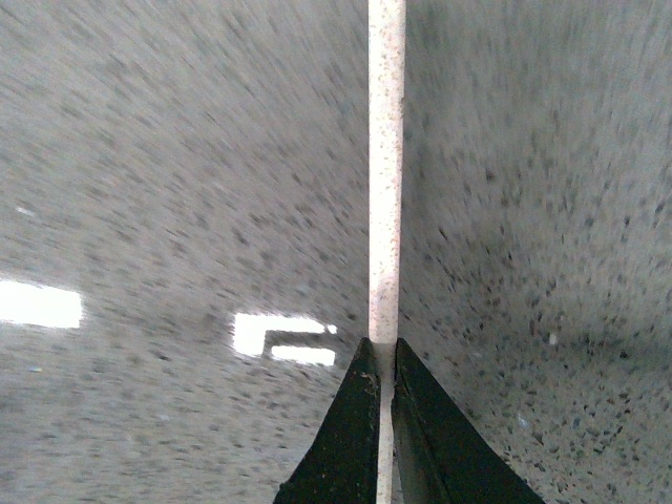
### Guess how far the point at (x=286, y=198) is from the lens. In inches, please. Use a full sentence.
Along the camera's viewing axis, the point at (x=286, y=198) is 5.3 inches out.

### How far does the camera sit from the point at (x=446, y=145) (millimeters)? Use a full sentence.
From the lens, the point at (x=446, y=145) is about 124 millimeters away.

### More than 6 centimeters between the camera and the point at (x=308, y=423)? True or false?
true

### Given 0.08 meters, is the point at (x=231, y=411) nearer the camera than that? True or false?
false

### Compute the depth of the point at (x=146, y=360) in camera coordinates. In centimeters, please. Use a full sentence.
Seen from the camera, the point at (x=146, y=360) lies at a depth of 14.6 centimeters.

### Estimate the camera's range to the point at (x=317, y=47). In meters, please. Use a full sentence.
The camera sees the point at (x=317, y=47) at a depth of 0.128 meters.

